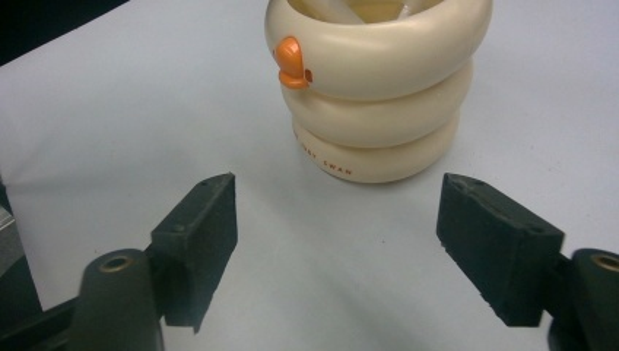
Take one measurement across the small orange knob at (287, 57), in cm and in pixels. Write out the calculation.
Real size ~ 2.0 cm
Edge pixels: (284, 39), (294, 88)
Size in pixels = sqrt((294 - 284)**2 + (88 - 39)**2) = 50 px
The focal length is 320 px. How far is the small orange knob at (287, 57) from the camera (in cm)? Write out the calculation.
Depth = focal length * real size / size in pixels = 320 * 2.0 / 50 = 12.8 cm
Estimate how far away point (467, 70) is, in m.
0.147
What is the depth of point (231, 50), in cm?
30.6
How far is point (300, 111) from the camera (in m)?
0.162
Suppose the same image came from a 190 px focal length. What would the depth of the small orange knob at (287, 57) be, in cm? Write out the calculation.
Depth = focal length * real size / size in pixels = 190 * 2.0 / 50 = 7.6 cm
